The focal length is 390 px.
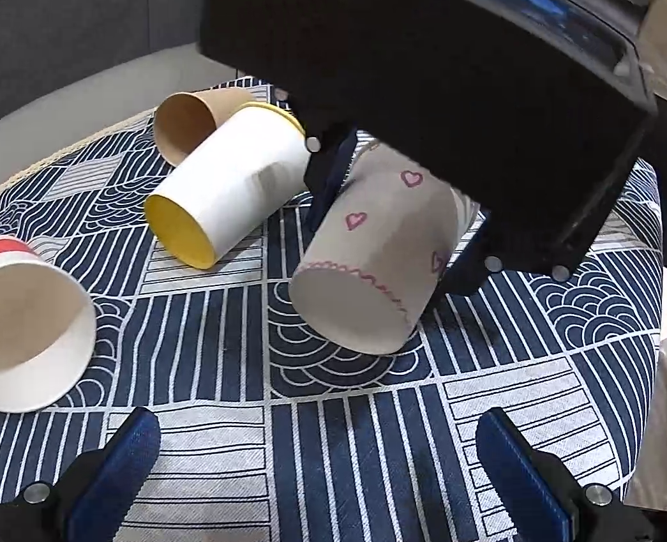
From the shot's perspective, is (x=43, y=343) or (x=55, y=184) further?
(x=55, y=184)

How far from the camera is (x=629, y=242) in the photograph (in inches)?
9.94

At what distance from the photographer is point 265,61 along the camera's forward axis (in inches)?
2.50

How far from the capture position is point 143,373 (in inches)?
6.42

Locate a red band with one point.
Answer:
[0,248]

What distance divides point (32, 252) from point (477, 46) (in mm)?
194

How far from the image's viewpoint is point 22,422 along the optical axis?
0.135m

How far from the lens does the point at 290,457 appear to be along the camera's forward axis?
13.7 cm

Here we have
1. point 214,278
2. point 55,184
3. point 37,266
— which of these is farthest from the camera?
point 55,184

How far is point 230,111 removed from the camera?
0.304m

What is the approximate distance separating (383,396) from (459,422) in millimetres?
35

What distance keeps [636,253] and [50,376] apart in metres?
0.395

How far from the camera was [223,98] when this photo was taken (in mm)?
300

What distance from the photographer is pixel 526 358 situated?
0.568 feet

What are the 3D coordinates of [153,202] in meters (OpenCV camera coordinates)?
(-0.095, -0.038, 0.192)

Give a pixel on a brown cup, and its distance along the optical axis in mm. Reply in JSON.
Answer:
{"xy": [190, 122], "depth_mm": 315}

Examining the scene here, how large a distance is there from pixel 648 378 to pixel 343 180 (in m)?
0.199

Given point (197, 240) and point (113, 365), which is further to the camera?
point (197, 240)

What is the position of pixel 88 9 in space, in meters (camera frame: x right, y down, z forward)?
(-0.589, -0.668, 0.669)
